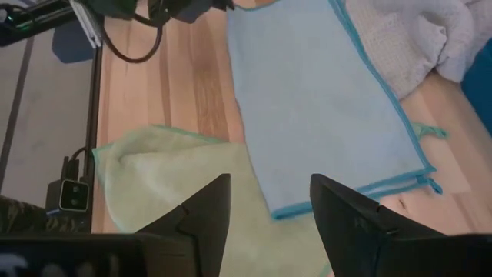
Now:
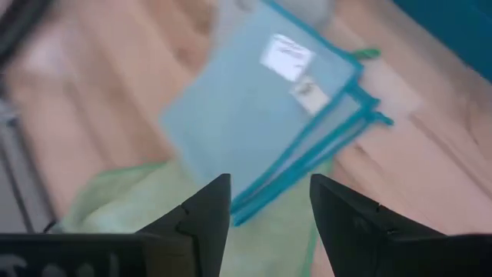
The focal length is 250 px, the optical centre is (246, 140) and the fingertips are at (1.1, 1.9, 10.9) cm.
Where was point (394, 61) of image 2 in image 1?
[456, 147]
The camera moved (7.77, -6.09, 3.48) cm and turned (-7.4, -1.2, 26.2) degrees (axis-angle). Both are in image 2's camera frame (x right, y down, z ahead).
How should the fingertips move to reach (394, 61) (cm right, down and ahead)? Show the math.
Same point in image 1: (456, 147)
Lens distortion: small
With the camera's turn undone = (456, 147) rotated by (7.4, 1.2, -26.2) degrees = (444, 16)
Disparity in x = 444 − 394 = 50 px
Pixels from centre = 444 − 246 = 198 px
Depth = (focal length × move right − pixels from centre × move ahead) / disparity = (250 × 7.77 − 198 × 3.48) / 50 = (1942.5 − 689.04) / 50 = 1253.46 / 50 = 25.1 cm
Right of the camera ≈ 15.1 cm
Down from the camera ≈ -8.0 cm
From the fingertips = (right, down, depth) − fingertips = (15.1, -8.0, 25.1) − (1.1, 1.9, 10.9) = (14.0, -9.9, 14.2) cm
Between the fingers? no
